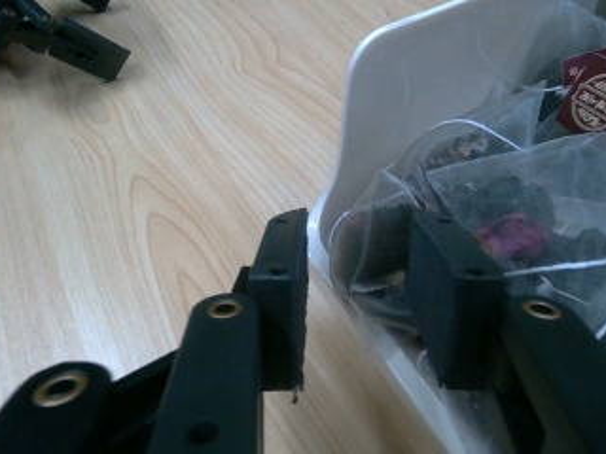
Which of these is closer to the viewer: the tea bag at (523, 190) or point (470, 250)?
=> Point (470, 250).
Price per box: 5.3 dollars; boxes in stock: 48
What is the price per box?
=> The price per box is 5.3 dollars.
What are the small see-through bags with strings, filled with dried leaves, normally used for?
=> They are normally steeped in hot water to make tea.
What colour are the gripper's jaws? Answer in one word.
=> Black
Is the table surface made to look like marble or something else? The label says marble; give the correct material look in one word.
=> Wood
